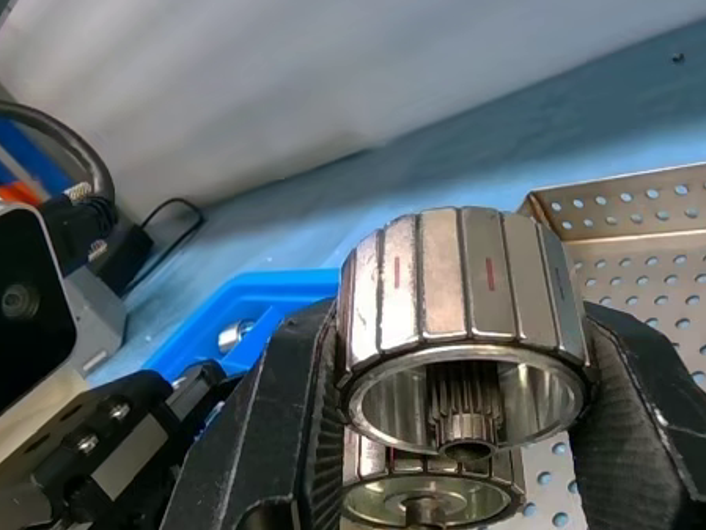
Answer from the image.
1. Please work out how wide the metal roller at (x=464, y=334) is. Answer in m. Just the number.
0.030
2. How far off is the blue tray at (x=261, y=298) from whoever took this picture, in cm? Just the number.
46.6
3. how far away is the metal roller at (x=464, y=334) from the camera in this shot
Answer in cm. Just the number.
7.1
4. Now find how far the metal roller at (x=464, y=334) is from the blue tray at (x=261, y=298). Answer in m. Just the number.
0.408
